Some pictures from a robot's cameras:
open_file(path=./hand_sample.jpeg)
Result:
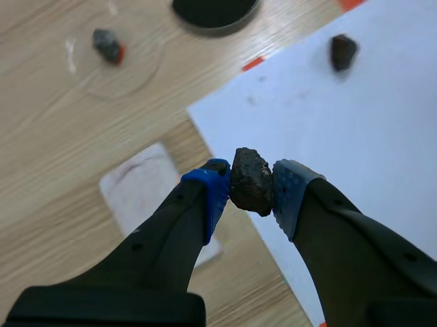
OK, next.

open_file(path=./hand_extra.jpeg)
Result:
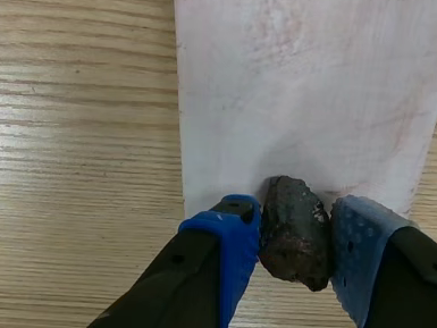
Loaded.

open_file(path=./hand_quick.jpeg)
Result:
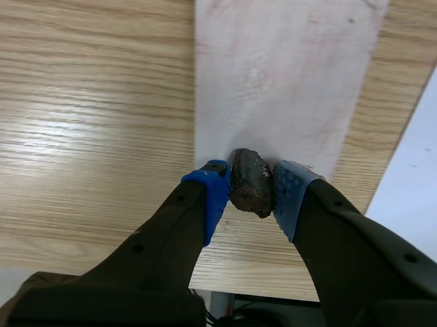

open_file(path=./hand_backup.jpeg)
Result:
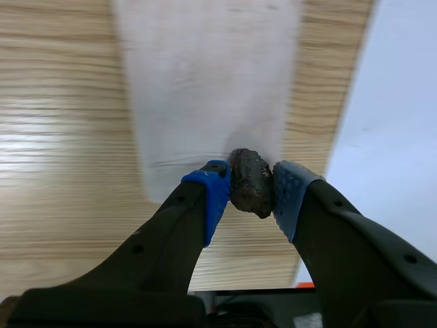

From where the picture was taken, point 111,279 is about 6 cm away.
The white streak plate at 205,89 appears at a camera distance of 11 cm.
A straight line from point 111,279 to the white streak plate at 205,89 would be 7 cm long.
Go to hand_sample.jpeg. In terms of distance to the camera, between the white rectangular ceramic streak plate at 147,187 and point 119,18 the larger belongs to point 119,18.
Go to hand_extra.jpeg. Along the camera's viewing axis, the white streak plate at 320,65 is 10 cm out.
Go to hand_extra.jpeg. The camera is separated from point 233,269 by 12 cm.
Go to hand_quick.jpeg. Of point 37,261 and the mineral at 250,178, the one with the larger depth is point 37,261.
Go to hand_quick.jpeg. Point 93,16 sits 10 cm from the camera.
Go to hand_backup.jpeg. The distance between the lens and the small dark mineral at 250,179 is 13 cm.
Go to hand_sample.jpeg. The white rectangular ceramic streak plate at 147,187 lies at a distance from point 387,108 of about 20 cm.
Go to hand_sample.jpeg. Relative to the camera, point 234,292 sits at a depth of 20 cm.
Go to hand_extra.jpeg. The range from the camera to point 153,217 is 14 cm.
